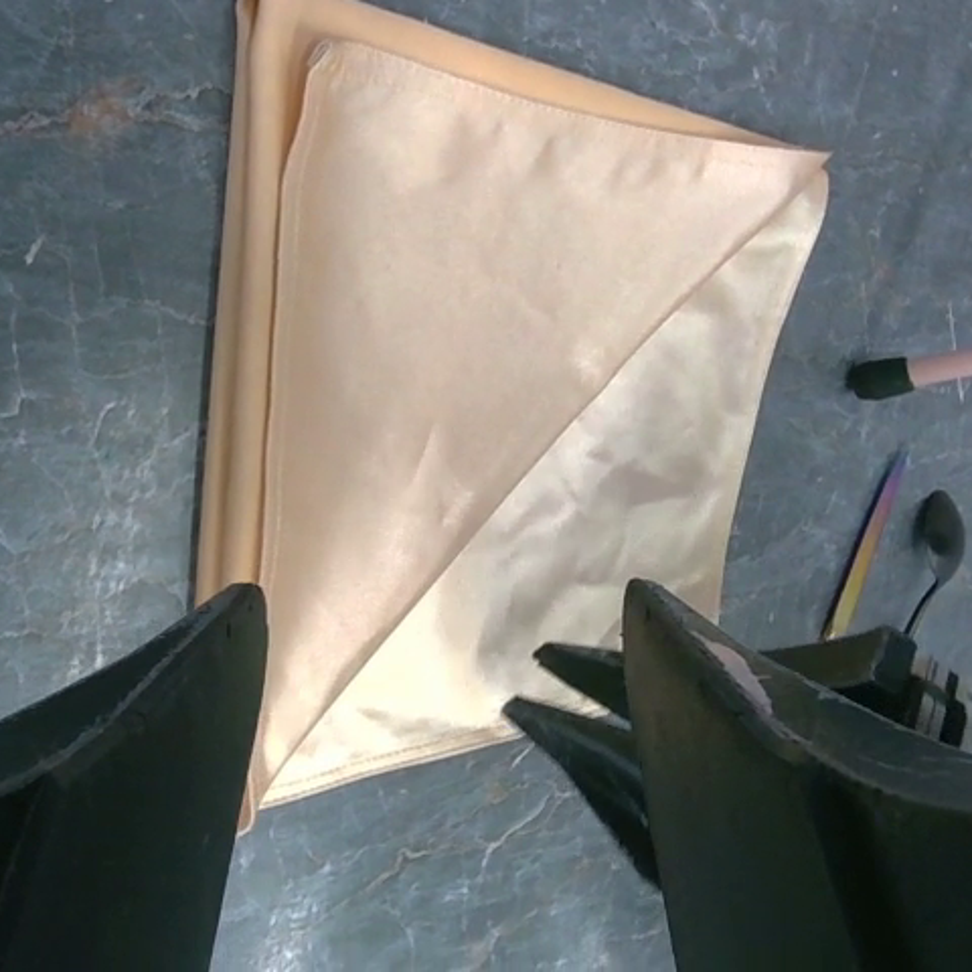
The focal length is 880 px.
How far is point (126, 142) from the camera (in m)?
0.218
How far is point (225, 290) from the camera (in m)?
0.242
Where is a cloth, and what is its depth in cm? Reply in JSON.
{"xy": [517, 241], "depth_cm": 29.5}
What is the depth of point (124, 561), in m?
0.247
